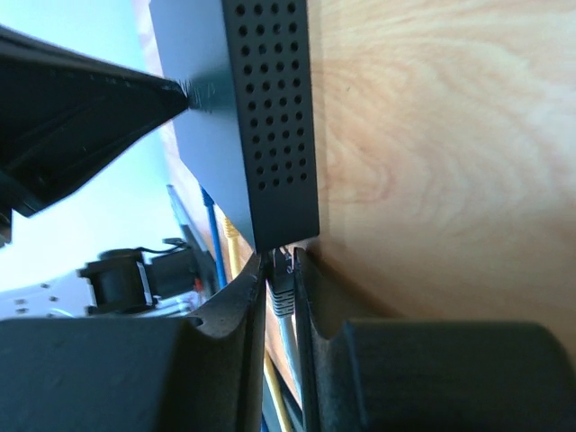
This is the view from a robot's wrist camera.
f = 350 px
camera-to-point column 116, row 215 distance ... 29.1 inches
depth at point column 431, row 239 ... 3.0 inches
sensor-to-point column 202, row 296 distance ... 19.7 inches
